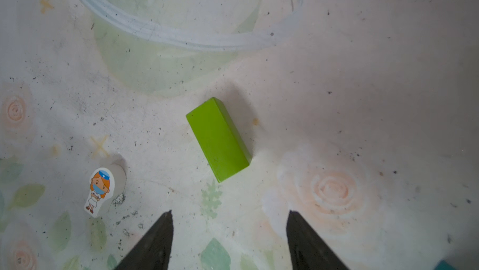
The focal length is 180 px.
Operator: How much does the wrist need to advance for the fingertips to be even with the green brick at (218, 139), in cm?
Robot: 6.2 centimeters.
